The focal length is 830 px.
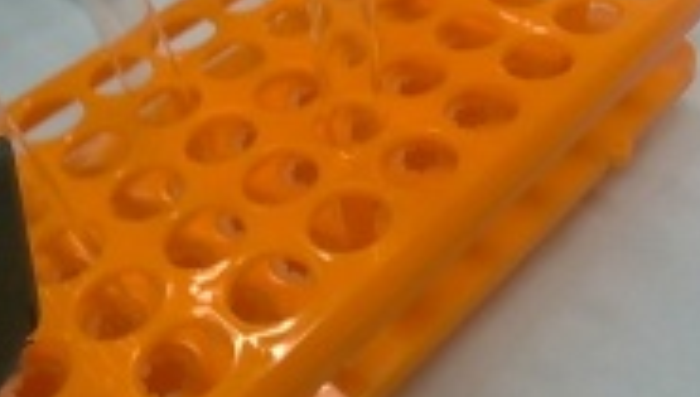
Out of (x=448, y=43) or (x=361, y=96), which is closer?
(x=361, y=96)

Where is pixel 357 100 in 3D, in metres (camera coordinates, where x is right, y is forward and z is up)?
(0.002, 0.202, 0.024)

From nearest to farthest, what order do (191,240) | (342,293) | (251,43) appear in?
(342,293)
(191,240)
(251,43)

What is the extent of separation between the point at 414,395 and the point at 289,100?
8.2cm

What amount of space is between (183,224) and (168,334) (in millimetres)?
30

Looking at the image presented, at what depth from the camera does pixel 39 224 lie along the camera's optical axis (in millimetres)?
190

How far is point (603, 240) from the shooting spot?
0.22 metres

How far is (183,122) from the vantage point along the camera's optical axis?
207mm

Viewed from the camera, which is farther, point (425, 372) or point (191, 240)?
point (425, 372)

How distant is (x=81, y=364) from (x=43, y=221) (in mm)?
44

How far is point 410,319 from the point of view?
18.6 centimetres

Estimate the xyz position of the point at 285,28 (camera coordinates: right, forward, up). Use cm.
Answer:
(-1.8, 23.8, 5.0)

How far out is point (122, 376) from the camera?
158mm

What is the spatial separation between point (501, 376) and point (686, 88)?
0.10m

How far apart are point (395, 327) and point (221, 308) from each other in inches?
1.61

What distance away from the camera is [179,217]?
18.6 cm

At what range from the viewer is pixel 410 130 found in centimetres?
19.2

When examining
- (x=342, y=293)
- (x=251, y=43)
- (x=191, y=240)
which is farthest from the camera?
(x=251, y=43)

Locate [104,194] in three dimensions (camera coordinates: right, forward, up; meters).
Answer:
(-0.057, 0.193, 0.001)

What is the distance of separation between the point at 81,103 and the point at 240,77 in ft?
0.14

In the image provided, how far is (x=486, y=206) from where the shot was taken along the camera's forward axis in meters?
0.18

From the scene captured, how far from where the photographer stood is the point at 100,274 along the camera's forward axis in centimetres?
17.7
